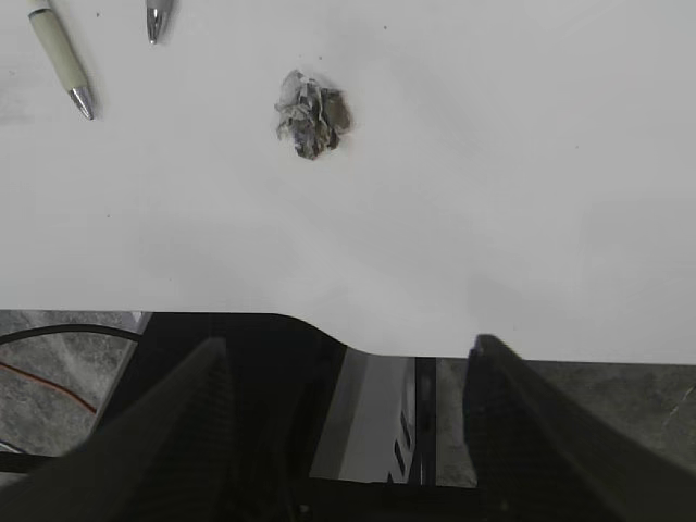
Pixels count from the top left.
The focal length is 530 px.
the paper ball distance along gripper axis (metres) = 0.15
Hand cam up/down from the gripper's centerline for the paper ball = up
